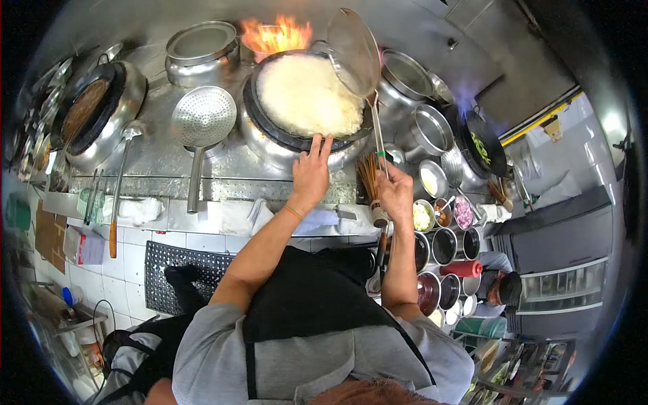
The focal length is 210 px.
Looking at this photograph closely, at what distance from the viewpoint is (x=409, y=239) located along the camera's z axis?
0.389 meters

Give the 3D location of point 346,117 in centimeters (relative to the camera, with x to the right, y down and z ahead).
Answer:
(8.2, -24.6, 62.5)

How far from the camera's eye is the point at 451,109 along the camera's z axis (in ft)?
3.354

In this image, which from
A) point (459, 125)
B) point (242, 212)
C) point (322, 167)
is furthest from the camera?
point (459, 125)

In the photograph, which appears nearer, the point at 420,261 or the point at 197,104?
the point at 197,104

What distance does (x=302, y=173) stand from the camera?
48.1cm

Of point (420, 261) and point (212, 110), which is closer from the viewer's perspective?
point (212, 110)

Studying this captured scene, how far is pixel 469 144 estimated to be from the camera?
0.879 metres

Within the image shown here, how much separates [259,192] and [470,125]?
3.933 feet

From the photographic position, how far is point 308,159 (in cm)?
48.6

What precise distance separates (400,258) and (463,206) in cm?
52.5

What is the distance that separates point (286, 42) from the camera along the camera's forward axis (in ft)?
1.993

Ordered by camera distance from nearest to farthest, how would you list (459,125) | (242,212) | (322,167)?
1. (322,167)
2. (242,212)
3. (459,125)

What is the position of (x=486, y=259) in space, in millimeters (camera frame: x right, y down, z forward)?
(1048, 405, 961)

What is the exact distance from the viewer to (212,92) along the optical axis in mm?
591

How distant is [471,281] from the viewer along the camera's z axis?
65.9cm

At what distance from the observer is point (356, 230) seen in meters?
0.648

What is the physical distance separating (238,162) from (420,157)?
28.22 inches

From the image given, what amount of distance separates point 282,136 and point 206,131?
0.945 ft

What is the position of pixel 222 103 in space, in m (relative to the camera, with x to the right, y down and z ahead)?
(-0.340, -0.317, 0.614)

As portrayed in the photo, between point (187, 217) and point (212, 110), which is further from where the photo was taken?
point (212, 110)

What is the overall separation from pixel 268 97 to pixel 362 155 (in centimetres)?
41.9

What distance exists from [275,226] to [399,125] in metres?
0.890
